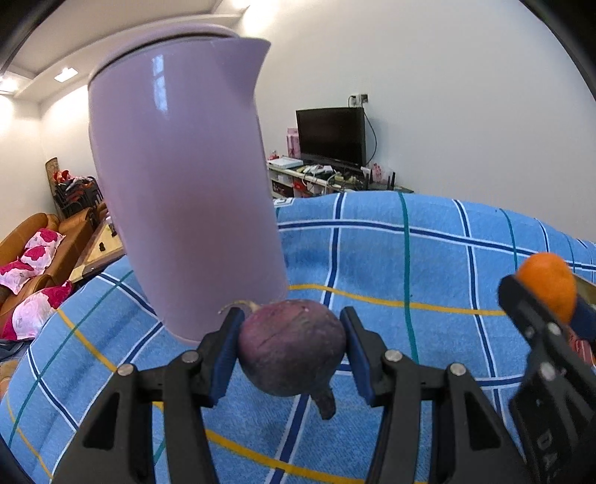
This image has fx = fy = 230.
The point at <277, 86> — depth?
approximately 2070 millimeters
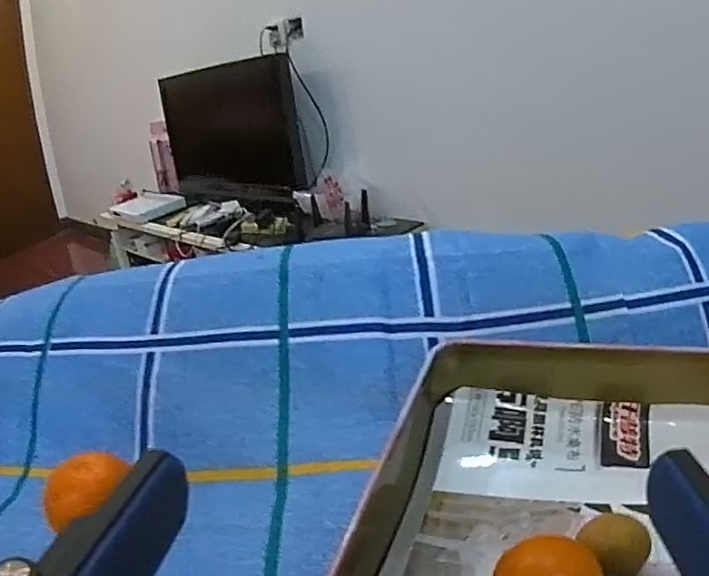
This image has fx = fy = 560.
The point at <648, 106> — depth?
approximately 1048 millimeters
